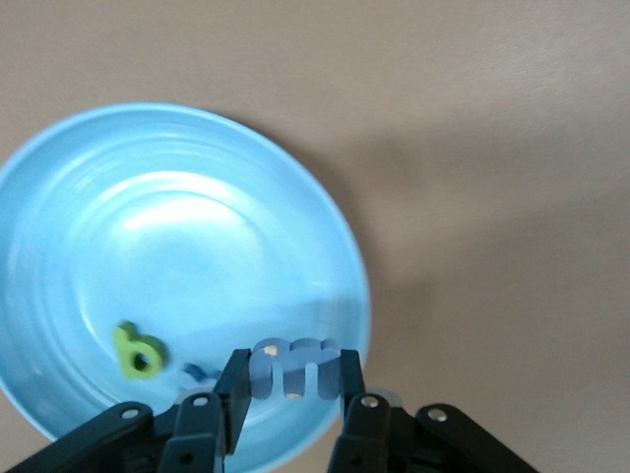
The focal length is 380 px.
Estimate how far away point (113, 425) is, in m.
0.103
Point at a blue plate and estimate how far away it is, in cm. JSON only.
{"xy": [160, 217], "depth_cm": 19.9}
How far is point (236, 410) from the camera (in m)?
0.133
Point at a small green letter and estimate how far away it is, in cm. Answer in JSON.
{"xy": [141, 352], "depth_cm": 20.7}
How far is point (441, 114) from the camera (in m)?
0.187
